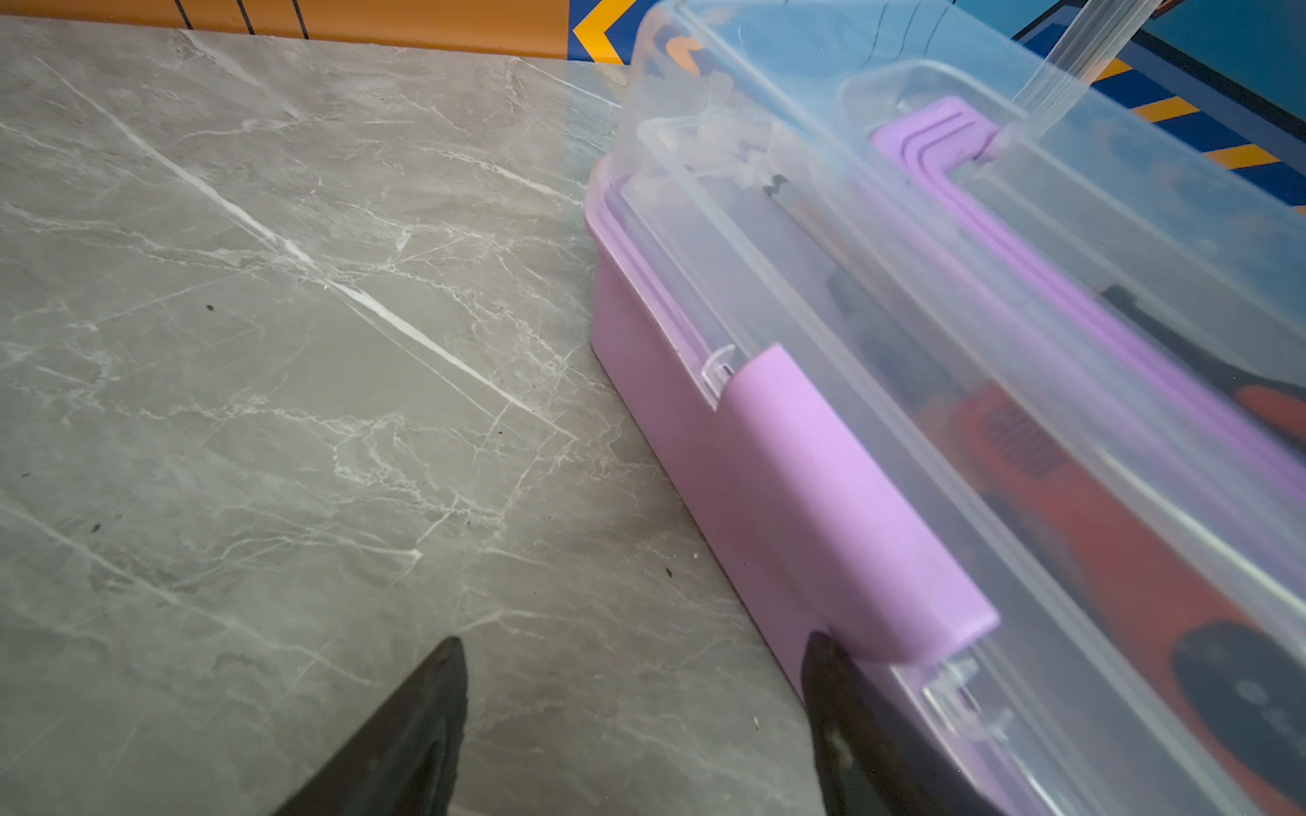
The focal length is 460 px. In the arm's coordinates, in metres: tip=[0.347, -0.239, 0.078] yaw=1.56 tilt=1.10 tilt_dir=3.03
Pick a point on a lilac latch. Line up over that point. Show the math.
Lilac latch: at (847, 495)
Where the gripper would land: (592, 696)
Gap right in the image ≈ 0.032 m
Gap up in the image ≈ 0.021 m
Image right, in the arm's axes = (cos(yaw), sin(yaw)) = (cos(1.56), sin(1.56)) = (0.011, 1.000)
Image up, in the arm's axes = (-sin(yaw), cos(yaw)) = (-1.000, 0.011)
Move = gap right × image right + gap up × image up = 0.032 × (0.011, 1.000) + 0.021 × (-1.000, 0.011) = (-0.021, 0.032) m
Goal = tip + move = (0.347, -0.239) + (-0.021, 0.032) = (0.326, -0.207) m
Length of the move = √((-0.021)² + 0.032²) = 0.038 m
Lined up to begin with (within 0.02 m)? 0.038 ≥ 0.02, so no
